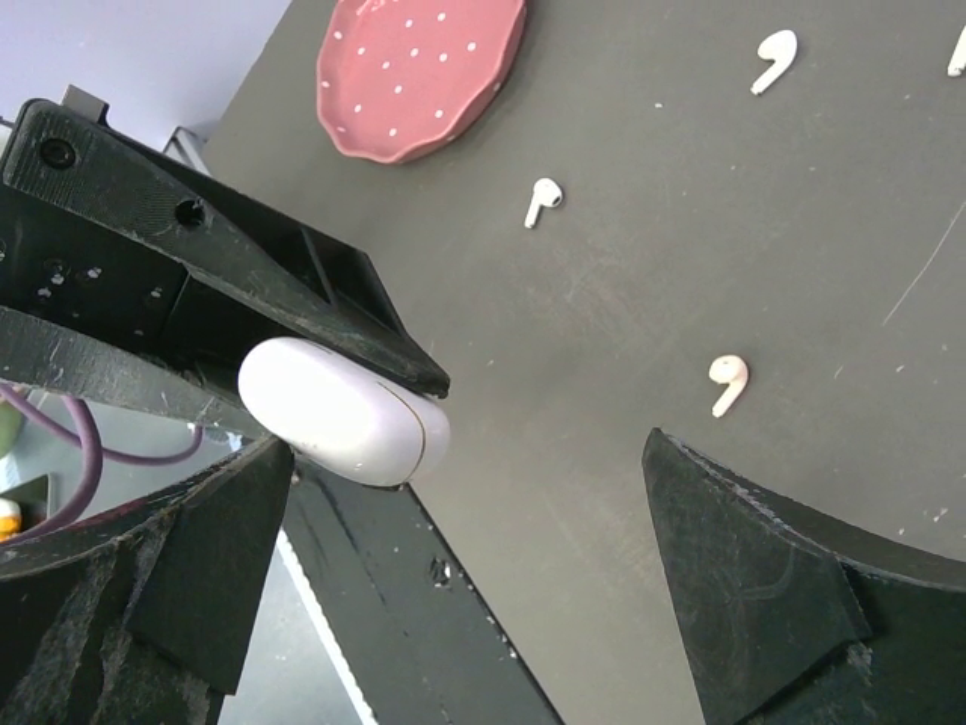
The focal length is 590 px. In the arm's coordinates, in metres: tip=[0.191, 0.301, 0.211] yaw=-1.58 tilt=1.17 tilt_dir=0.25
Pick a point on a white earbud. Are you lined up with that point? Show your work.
White earbud: at (729, 370)
Where the gripper would land, going straight down: (668, 477)
Gap right in the image ~ 0.038 m
Gap up in the image ~ 0.052 m
Image right, in the arm's axes = (cos(yaw), sin(yaw)) = (cos(-1.58), sin(-1.58)) = (-0.009, -1.000)
Image up, in the arm's axes = (-sin(yaw), cos(yaw)) = (1.000, -0.009)
Move = gap right * image right + gap up * image up = 0.038 * (-0.009, -1.000) + 0.052 * (1.000, -0.009) = (0.052, -0.038) m
New position = tip + move = (0.191, 0.301) + (0.052, -0.038) = (0.243, 0.263) m
Length of the move = sqrt(0.052**2 + (-0.038)**2) = 0.064 m
Lined up (within 0.02 m)? 0.064 >= 0.02, so no
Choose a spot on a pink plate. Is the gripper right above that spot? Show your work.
Pink plate: at (411, 68)
Where the gripper would land, going straight down: (668, 477)
Gap right in the image ~ -0.169 m
Gap up in the image ~ 0.312 m
Image right, in the arm's axes = (cos(yaw), sin(yaw)) = (cos(-1.58), sin(-1.58)) = (-0.009, -1.000)
Image up, in the arm's axes = (-sin(yaw), cos(yaw)) = (1.000, -0.009)
Move = gap right * image right + gap up * image up = -0.169 * (-0.009, -1.000) + 0.312 * (1.000, -0.009) = (0.314, 0.166) m
New position = tip + move = (0.191, 0.301) + (0.314, 0.166) = (0.505, 0.467) m
Length of the move = sqrt(0.314**2 + 0.166**2) = 0.355 m
Lined up (within 0.02 m)? 0.355 >= 0.02, so no
